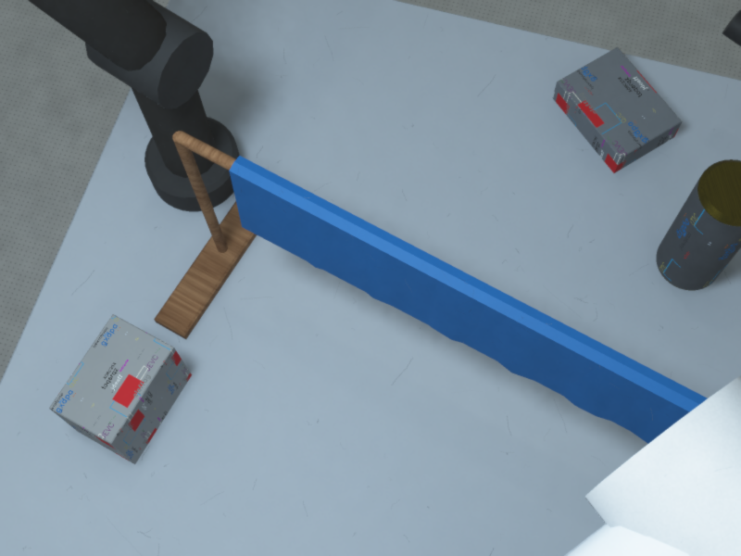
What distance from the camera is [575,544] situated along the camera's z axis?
0.77m

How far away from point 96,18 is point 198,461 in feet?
1.16

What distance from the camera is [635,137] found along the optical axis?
2.834ft

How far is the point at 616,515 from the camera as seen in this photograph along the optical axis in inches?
12.36

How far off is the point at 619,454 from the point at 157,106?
438mm

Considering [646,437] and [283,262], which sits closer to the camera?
[646,437]

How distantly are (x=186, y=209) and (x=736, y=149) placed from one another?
0.48 meters

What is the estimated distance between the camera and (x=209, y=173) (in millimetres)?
852

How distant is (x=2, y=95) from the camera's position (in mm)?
1914

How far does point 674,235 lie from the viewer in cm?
79.2

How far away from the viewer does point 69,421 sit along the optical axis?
750 millimetres

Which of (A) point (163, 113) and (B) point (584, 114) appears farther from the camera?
(B) point (584, 114)

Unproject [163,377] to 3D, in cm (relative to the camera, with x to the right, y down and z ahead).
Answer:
(-15.5, 7.5, 76.5)

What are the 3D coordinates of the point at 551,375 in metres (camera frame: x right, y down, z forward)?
(0.118, 0.064, 0.666)

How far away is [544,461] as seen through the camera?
2.597 ft

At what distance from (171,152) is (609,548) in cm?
58.1

